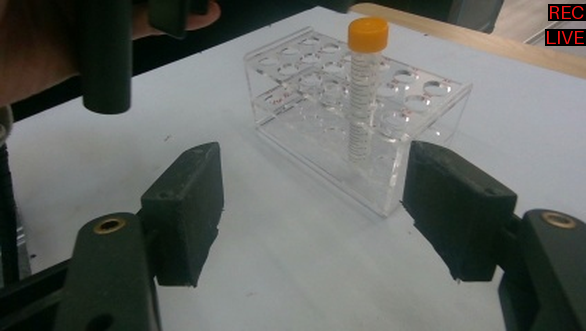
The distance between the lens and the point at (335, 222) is 216 millimetres.
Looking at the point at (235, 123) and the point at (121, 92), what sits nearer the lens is the point at (121, 92).
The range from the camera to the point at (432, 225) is 90 millimetres.
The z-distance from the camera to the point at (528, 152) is 249 millimetres.
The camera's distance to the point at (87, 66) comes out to 176 millimetres.
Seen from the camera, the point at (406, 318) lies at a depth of 169 millimetres.
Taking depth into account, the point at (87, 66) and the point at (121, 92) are 24 millimetres apart.
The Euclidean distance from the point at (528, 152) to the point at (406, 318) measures 183 millimetres.
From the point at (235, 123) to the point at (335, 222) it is 151 millimetres.
